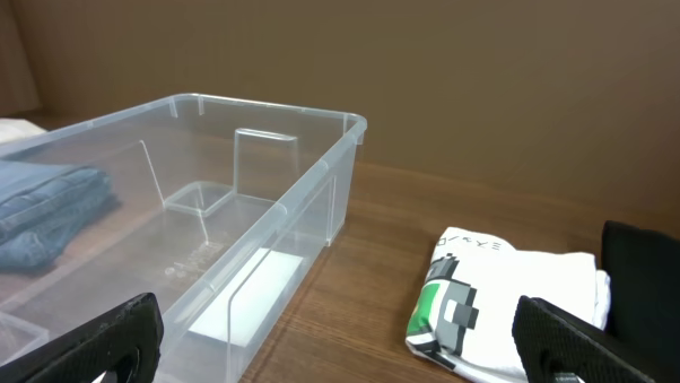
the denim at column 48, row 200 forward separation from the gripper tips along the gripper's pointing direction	0.24 m.
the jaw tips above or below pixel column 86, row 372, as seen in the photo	Above.
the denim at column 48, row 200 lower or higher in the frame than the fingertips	Higher.
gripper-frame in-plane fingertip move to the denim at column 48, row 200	Left 0.29 m and down 0.10 m.
